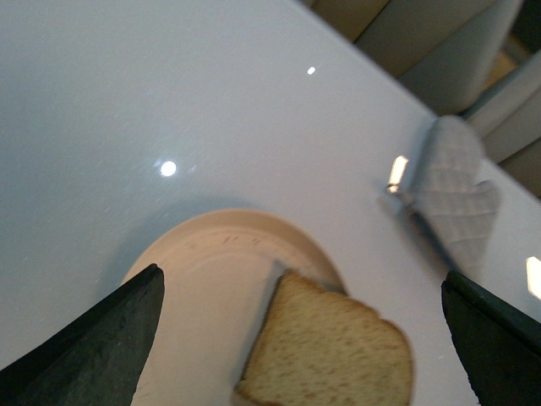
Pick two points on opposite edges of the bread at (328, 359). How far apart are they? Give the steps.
Physical size ≈ 14.4 cm
Edges: (260, 332), (411, 392)
Size in the image = √((411 - 260)² + (392 - 332)²) = 162 px
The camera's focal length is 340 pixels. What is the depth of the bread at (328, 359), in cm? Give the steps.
Depth = focal length × physical size / size in the image = 340 × 14.4 / 162 = 30.2 cm
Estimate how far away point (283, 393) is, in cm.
26.2
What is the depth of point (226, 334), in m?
0.286
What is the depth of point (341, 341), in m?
0.295
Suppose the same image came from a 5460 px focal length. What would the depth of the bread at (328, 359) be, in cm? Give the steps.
Depth = focal length × physical size / size in the image = 5460 × 14.4 / 162 = 485.3 cm
